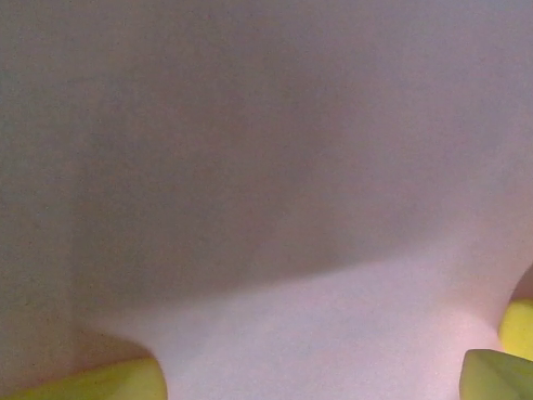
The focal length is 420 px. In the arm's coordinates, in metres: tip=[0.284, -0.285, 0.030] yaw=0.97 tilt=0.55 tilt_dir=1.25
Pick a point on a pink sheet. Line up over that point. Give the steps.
Pink sheet: at (286, 178)
Where the gripper would land: (276, 339)
Error right in the picture ~ 0.004 m
Error up in the picture ~ 0.042 m
Picture right, in the arm's axes = (cos(yaw), sin(yaw)) = (cos(0.97), sin(0.97)) = (0.565, 0.825)
Picture up, in the arm's axes = (-sin(yaw), cos(yaw)) = (-0.825, 0.565)
Move = error right * picture right + error up * picture up = 0.004 * (0.565, 0.825) + 0.042 * (-0.825, 0.565) = (-0.032, 0.027) m
Target = tip + move = (0.284, -0.285) + (-0.032, 0.027) = (0.252, -0.258) m
Distance to move = sqrt((-0.032)**2 + 0.027**2) = 0.042 m
Lined up to begin with (within 0.02 m)? 0.042 >= 0.02, so no
